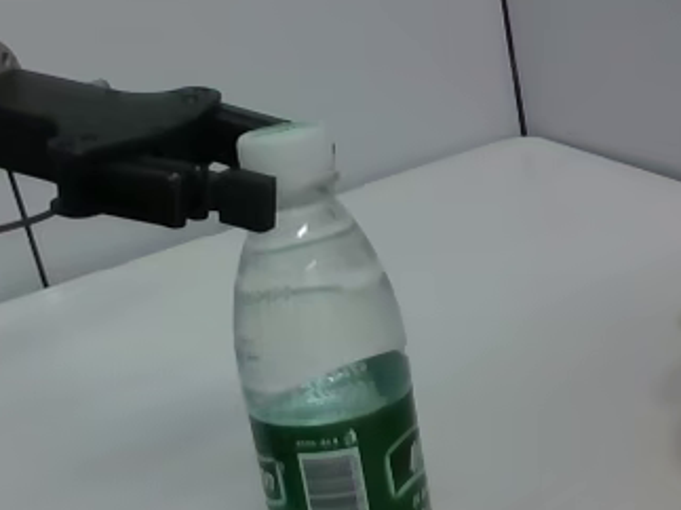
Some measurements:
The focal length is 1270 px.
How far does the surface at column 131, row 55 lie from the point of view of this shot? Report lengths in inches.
About 36.7 in.

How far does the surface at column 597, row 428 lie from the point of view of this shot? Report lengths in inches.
About 23.5 in.

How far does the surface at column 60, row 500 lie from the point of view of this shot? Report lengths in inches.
About 24.7 in.

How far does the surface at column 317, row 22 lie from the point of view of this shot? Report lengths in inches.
About 38.5 in.

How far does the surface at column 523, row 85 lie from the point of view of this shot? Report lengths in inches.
About 41.0 in.

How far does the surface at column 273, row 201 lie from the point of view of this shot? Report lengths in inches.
About 16.2 in.

